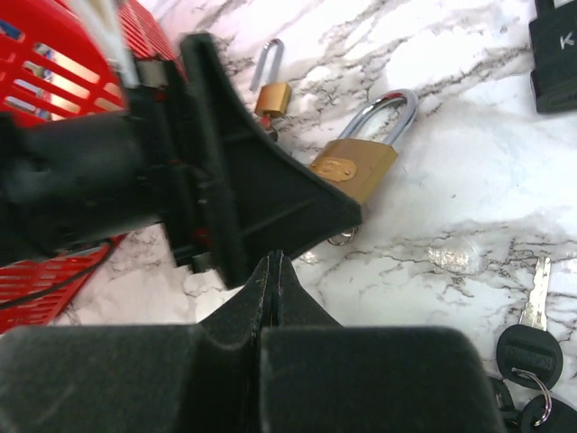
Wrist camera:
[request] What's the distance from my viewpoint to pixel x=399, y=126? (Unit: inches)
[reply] 9.0
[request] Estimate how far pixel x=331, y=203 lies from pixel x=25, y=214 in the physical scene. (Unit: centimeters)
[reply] 13.1
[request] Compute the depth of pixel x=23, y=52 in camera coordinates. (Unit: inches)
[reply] 8.9
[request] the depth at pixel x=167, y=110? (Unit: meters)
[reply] 0.138
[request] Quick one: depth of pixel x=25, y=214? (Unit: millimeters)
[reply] 134
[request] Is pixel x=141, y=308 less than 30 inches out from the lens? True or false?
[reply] true
